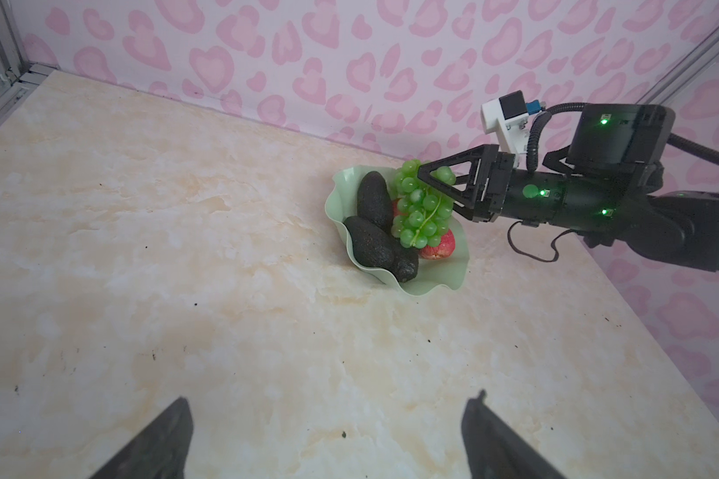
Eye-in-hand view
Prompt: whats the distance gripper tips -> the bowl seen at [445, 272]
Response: 0.369 metres

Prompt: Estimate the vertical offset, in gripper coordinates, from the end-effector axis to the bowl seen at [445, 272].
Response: down: 0.131 metres

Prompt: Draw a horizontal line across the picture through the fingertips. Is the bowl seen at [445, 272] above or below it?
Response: above

